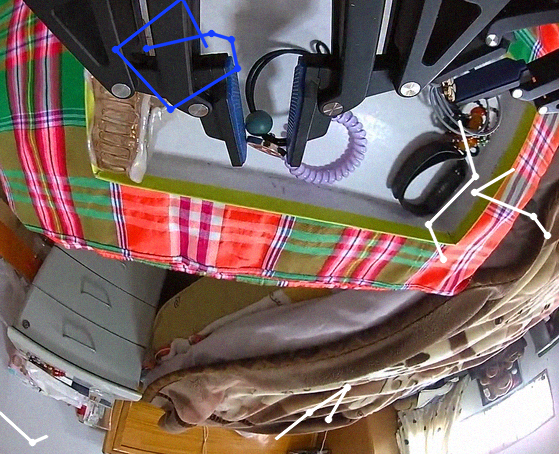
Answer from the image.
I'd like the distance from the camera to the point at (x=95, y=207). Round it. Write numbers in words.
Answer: seventeen centimetres
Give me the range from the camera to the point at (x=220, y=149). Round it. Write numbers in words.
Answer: fifteen centimetres
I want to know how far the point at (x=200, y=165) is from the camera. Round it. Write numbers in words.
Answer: fifteen centimetres
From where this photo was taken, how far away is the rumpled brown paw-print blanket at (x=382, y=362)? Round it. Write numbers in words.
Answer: thirty-eight centimetres
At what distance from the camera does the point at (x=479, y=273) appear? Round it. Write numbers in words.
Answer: thirty-one centimetres
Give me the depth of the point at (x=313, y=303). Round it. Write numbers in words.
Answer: forty-four centimetres
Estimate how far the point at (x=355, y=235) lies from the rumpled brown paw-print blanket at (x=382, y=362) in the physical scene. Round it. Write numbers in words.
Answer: thirty-two centimetres
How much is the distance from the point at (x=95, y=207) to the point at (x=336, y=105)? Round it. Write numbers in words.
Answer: twenty centimetres
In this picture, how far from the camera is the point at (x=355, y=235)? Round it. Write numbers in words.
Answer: twenty centimetres
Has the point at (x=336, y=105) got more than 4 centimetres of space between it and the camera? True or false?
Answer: true
